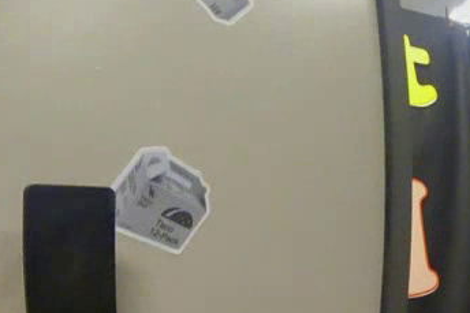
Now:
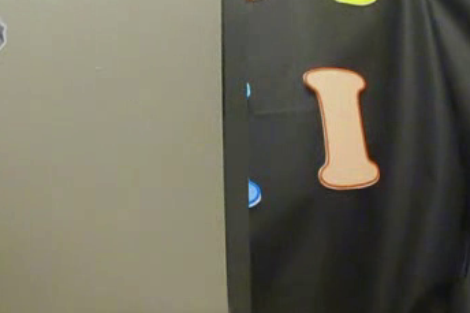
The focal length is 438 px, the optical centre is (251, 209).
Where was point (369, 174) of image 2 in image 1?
[430, 282]
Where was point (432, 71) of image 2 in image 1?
out of view
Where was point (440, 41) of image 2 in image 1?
out of view
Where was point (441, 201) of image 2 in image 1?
out of view
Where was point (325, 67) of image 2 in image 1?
hidden
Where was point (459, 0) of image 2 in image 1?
out of view
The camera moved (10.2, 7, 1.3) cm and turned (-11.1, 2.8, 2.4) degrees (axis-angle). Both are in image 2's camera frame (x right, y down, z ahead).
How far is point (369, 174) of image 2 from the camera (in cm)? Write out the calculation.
Same point in image 1: (430, 282)
Lens distortion: too large to triangulate
Estimated depth ≈ 100.6 cm
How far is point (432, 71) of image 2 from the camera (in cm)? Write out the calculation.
Same point in image 1: out of view, so can't triangulate
Estimated depth ≈ 106.4 cm
